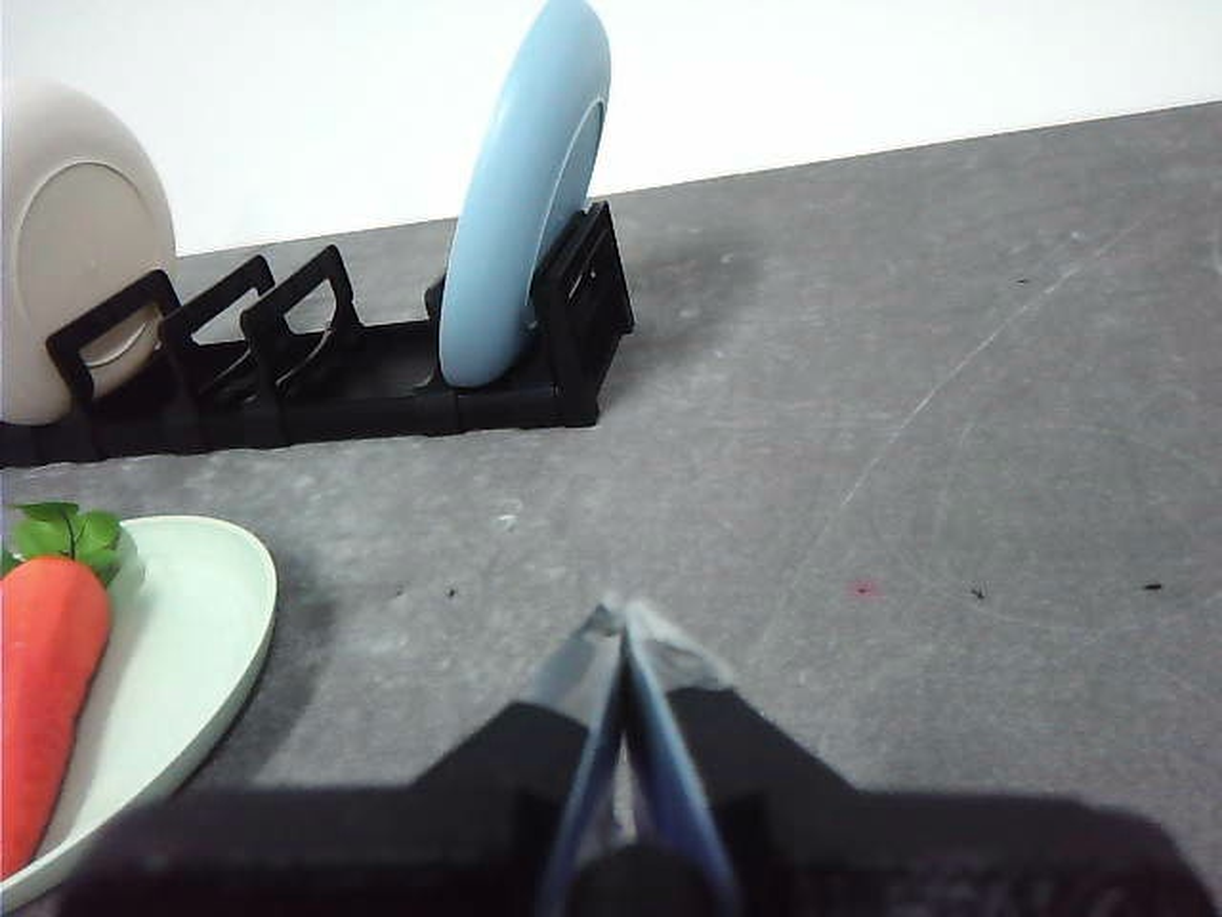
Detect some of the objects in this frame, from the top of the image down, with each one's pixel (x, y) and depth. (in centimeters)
- blue plate: [535, 167]; 35.7 cm
- black dish rack: [228, 371]; 48.7 cm
- orange toy carrot: [54, 600]; 33.2 cm
- light green plate: [186, 648]; 34.3 cm

